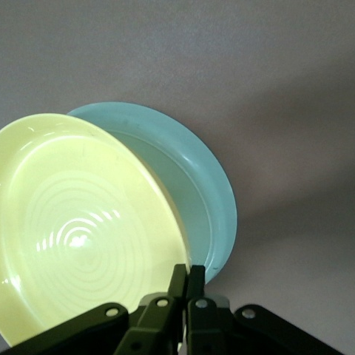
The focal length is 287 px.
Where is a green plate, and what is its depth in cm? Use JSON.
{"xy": [205, 191], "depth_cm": 21.0}
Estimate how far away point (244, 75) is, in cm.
18.5
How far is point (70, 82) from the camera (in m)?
0.21
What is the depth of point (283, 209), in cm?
21.1
